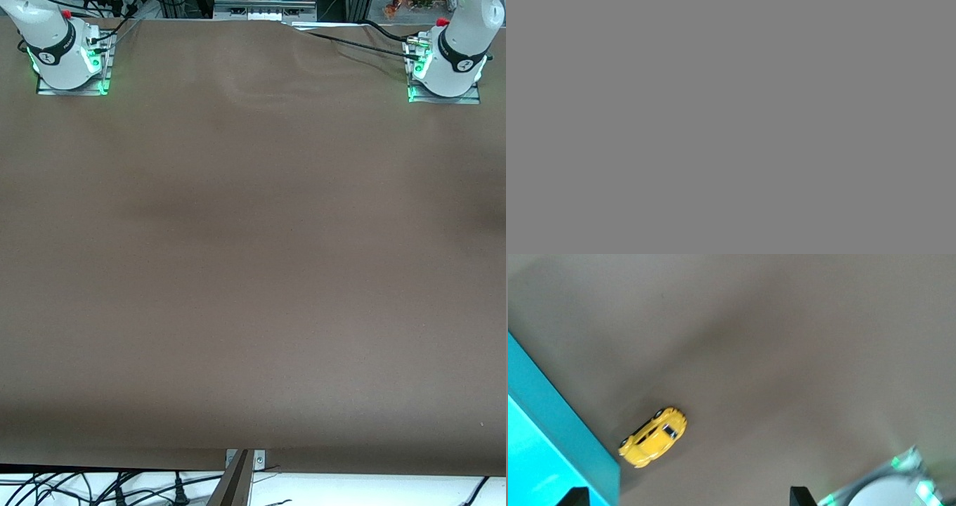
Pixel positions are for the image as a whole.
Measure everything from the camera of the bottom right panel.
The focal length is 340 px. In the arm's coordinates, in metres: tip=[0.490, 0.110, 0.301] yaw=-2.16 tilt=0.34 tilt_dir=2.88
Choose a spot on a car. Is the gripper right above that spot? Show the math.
Car: at (654, 436)
Where the gripper would land: (676, 320)
Error right in the image ~ -0.041 m
Error up in the image ~ -0.153 m
Image right, in the arm's axes = (cos(yaw), sin(yaw)) = (cos(-2.16), sin(-2.16)) = (-0.556, -0.831)
Image up, in the arm's axes = (-sin(yaw), cos(yaw)) = (0.831, -0.556)
Move = error right * image right + error up * image up = -0.041 * (-0.556, -0.831) + (-0.153) * (0.831, -0.556) = (-0.104, 0.119) m
New position = tip + move = (0.490, 0.110) + (-0.104, 0.119) = (0.386, 0.229) m
Distance to move = sqrt((-0.104)**2 + 0.119**2) = 0.158 m
Lined up (within 0.02 m)? 0.158 >= 0.02, so no
